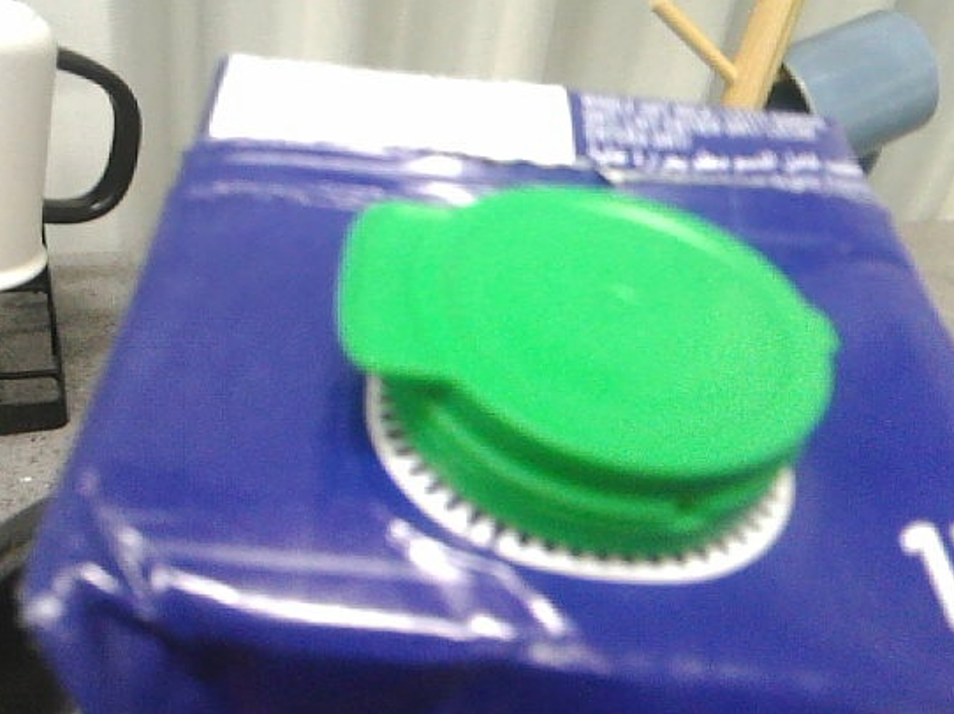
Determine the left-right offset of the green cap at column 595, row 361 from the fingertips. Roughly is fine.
Right 0.01 metres
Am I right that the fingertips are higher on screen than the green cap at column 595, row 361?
No
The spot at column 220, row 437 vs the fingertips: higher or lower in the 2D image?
Higher
